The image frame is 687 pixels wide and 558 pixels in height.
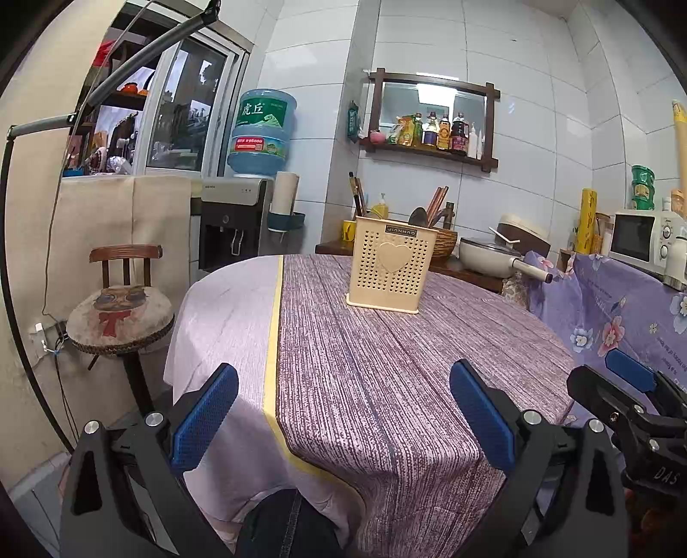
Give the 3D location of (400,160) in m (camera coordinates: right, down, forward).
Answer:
(0.314, -0.705, 1.316)

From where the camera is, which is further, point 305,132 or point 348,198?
point 348,198

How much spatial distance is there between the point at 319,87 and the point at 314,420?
4.248 feet

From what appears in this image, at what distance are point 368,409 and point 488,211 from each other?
1.38m

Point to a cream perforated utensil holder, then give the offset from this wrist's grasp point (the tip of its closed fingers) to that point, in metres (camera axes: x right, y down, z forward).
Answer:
(390, 266), offset (0.077, -0.070, 0.304)

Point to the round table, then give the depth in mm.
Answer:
(387, 378), 265 mm

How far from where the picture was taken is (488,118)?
1.06 m

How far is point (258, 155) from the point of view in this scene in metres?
0.91

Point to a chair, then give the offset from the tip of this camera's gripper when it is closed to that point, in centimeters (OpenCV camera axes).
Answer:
[120,309], offset (-54.4, 1.8, 33.8)

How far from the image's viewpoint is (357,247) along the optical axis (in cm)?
42.8

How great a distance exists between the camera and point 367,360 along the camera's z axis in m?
0.29

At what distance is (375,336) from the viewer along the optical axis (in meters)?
0.35

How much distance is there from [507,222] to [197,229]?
4.663 feet

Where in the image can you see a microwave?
[644, 241]

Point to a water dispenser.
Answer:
[258, 180]

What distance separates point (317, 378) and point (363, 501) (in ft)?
0.48

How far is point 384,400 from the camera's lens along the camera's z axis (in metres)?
0.23

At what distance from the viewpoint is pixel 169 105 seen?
2.293ft

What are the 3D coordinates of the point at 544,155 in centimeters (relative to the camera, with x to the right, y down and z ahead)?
(114.0, -75.5, 103.2)

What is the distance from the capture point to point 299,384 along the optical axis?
0.23 m

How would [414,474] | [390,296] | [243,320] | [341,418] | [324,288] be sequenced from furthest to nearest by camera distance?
[324,288] > [390,296] > [243,320] > [341,418] > [414,474]
